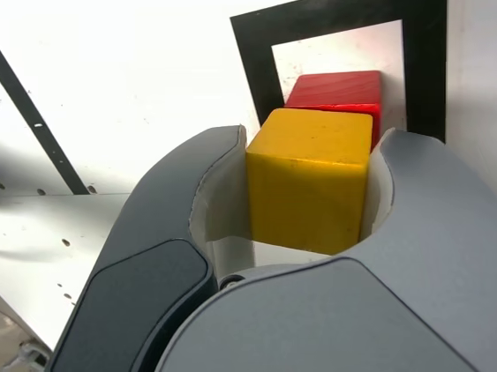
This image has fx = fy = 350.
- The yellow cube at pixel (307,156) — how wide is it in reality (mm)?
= 37
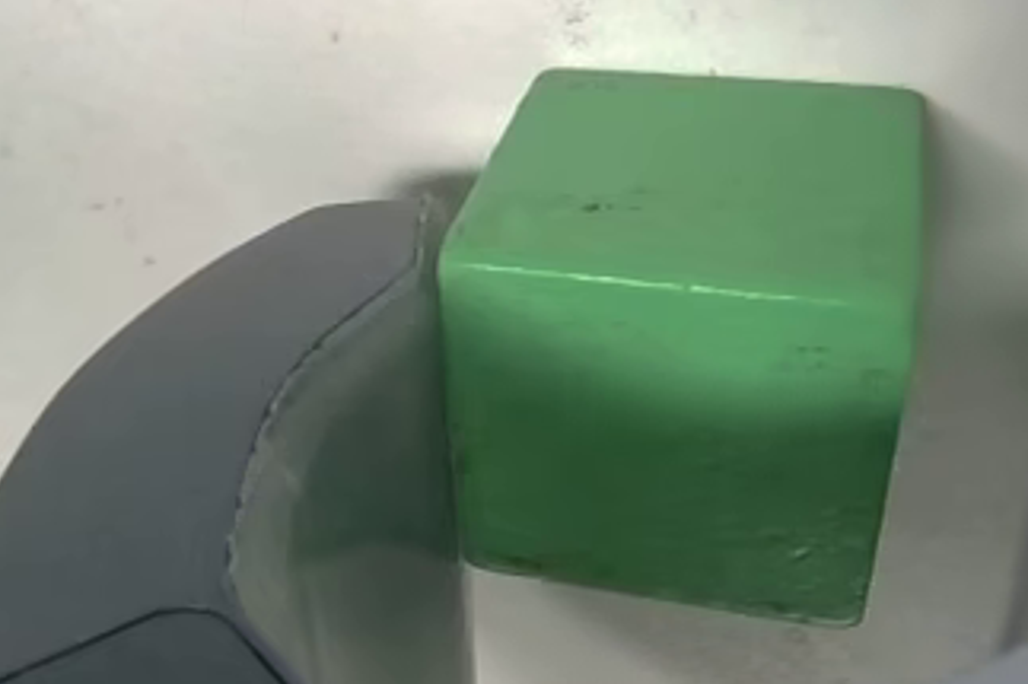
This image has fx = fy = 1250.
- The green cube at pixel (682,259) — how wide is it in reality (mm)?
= 39
